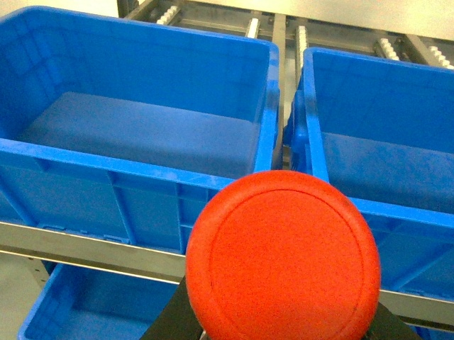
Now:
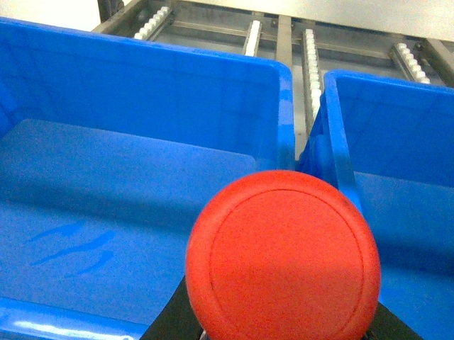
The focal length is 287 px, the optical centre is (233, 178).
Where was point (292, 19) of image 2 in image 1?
[287, 17]
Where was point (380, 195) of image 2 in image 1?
[352, 151]
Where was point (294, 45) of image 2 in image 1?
[288, 40]
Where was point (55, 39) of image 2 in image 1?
[99, 25]
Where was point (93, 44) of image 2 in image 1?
[128, 29]
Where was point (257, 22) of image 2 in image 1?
[256, 19]
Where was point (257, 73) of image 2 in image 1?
[253, 50]
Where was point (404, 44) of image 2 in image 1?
[386, 39]
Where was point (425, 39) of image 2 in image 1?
[405, 34]
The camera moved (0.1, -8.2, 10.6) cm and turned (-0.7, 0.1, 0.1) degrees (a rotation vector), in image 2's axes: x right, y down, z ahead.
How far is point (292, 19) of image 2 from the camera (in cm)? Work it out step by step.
In image 1: (287, 17)
Lens distortion: small
Corrected for the turn = (287, 17) rotated by (0.7, -0.1, -0.1) degrees = (287, 12)
Disparity in y = 12 - 19 = -7 px, too small to triangulate
Estimated depth: about 88.6 cm
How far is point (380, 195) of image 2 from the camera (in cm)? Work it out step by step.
In image 1: (352, 151)
Lens distortion: small
Corrected for the turn = (352, 151) rotated by (0.7, -0.1, -0.1) degrees = (352, 147)
Disparity in y = 147 - 195 = -48 px
Pixels from centre = 147 - 178 = -31 px
Depth = (focal length * move down - pixels from centre * move ahead) / disparity = (287 * (-8.2) - (-31) * 10.6) / (-48) = (-2353.4 - (-328.6)) / (-48) = -2024.8 / (-48) = 42.2 cm
